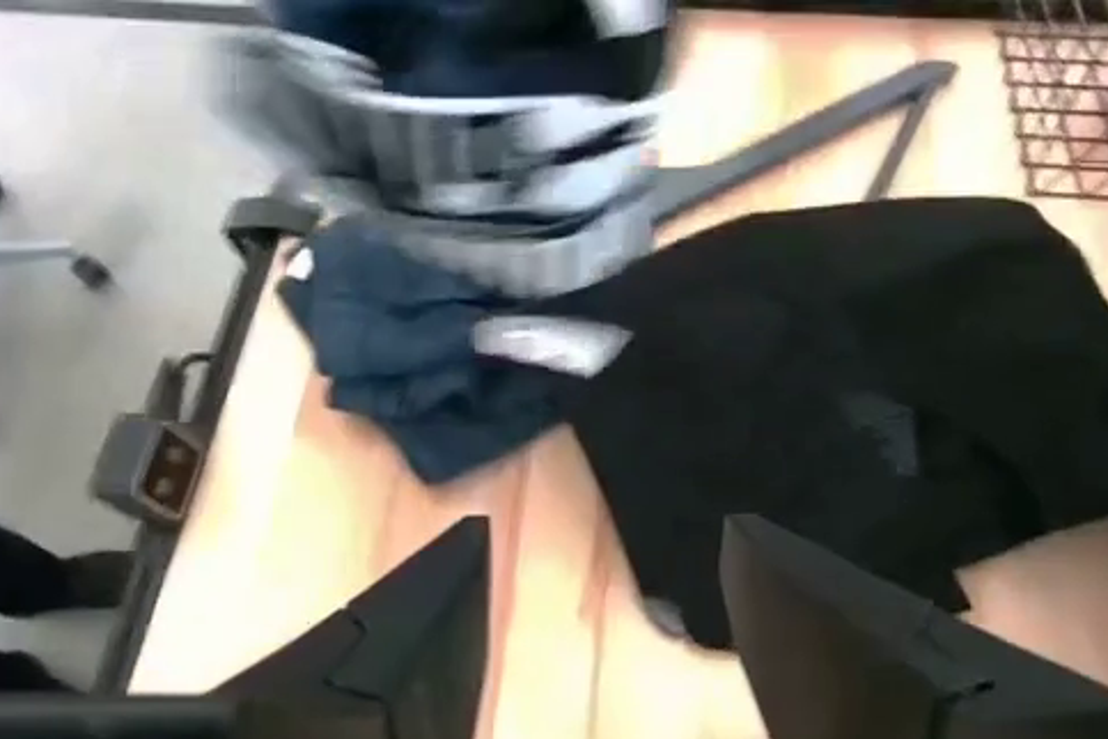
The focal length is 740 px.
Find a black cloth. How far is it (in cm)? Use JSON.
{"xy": [875, 386], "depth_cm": 37.2}
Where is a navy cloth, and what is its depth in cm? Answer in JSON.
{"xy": [384, 310], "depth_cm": 40.7}
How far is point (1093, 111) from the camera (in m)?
0.491
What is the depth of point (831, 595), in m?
0.076
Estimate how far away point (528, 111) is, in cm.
21.9
